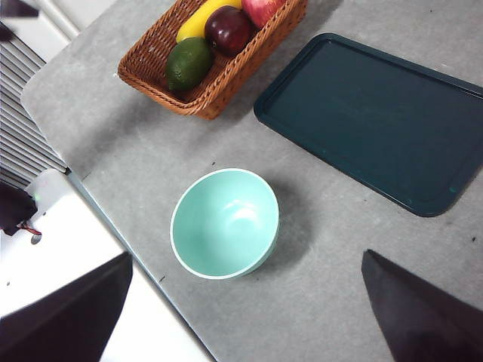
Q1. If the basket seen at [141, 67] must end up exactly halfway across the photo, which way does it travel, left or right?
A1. right

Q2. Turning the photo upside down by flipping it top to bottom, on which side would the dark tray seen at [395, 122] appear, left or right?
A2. right

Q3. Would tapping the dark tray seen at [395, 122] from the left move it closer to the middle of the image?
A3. no

